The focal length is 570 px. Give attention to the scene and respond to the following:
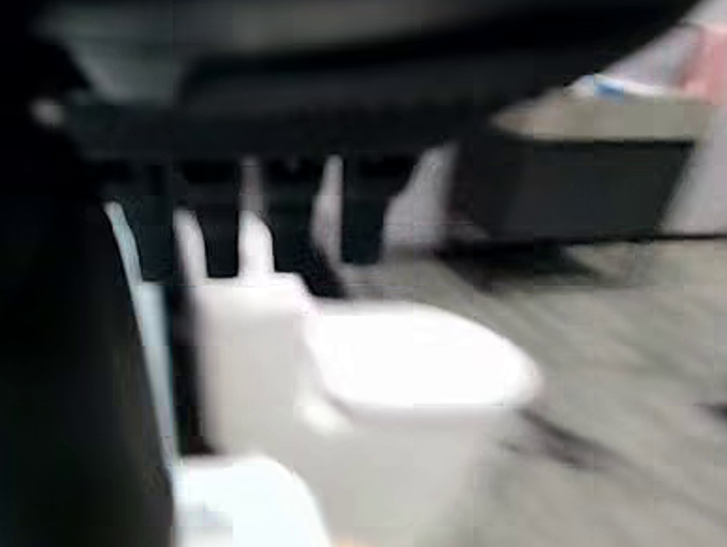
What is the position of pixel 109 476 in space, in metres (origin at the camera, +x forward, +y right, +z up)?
(0.081, -0.038, -0.030)

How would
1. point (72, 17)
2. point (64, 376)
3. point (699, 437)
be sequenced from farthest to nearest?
point (699, 437) → point (64, 376) → point (72, 17)

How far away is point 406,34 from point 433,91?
0.033 feet

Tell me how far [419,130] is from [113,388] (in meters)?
0.057

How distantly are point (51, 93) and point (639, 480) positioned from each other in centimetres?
149.8

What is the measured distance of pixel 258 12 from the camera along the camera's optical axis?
52 mm

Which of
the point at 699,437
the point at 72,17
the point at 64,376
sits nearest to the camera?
the point at 72,17

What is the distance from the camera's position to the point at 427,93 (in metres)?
0.064

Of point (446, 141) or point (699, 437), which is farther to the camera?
point (699, 437)

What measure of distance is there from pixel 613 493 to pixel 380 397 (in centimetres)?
64.6

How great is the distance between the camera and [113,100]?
64 millimetres

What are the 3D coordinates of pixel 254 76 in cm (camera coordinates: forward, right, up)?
(6.2, -1.2, 2.2)

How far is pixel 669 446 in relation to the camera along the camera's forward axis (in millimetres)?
1436

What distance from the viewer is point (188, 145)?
74mm

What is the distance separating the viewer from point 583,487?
1296 mm

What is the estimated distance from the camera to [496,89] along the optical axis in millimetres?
63

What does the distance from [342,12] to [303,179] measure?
0.039 metres

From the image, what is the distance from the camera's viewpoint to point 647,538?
47.19 inches

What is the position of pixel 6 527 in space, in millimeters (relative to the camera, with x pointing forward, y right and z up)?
(69, -46, -33)

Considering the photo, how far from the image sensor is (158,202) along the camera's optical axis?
0.083 metres

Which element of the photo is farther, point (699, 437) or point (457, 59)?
point (699, 437)

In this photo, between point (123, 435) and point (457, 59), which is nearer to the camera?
point (457, 59)
